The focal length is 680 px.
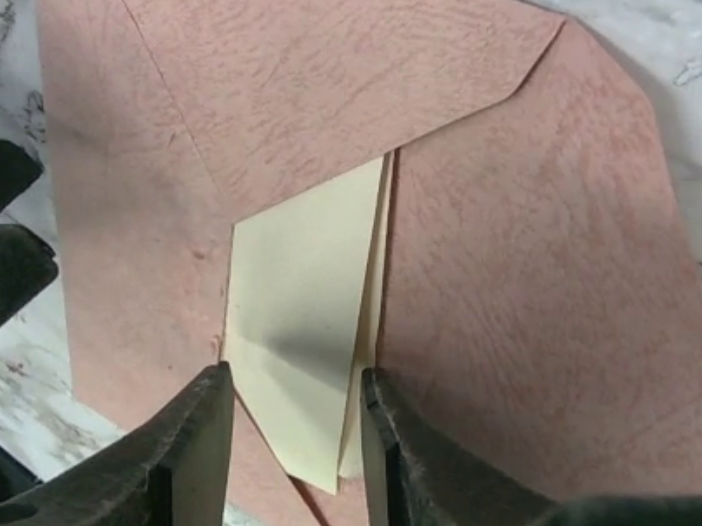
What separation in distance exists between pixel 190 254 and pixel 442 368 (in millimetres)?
66

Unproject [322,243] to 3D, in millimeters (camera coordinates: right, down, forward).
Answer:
(-6, -4, 138)

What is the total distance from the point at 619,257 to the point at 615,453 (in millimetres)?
39

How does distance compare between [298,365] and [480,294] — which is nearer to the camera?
[480,294]

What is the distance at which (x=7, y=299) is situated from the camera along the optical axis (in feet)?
0.406

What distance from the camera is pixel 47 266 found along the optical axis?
0.127 metres

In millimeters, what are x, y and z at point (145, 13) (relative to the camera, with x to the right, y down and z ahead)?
(-41, -50, 135)

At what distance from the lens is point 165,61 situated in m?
0.138

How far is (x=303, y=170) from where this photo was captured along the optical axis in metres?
0.132

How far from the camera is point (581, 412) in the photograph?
0.123m

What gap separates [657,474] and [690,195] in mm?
53

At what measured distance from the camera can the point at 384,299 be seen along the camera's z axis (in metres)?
0.137

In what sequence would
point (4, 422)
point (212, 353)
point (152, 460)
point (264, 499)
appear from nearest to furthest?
point (152, 460)
point (212, 353)
point (264, 499)
point (4, 422)

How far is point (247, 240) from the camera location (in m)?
0.149

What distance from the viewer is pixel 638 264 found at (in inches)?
4.19

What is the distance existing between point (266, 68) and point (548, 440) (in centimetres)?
8.7

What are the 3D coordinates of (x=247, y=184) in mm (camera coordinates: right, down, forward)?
(-21, -16, 141)

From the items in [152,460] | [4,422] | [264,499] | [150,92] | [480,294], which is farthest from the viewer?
[4,422]

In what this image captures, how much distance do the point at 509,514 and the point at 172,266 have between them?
118 millimetres

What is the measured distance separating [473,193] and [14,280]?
85 mm

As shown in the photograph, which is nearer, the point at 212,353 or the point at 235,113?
the point at 235,113

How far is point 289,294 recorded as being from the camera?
0.150 meters

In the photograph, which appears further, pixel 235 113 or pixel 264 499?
pixel 264 499
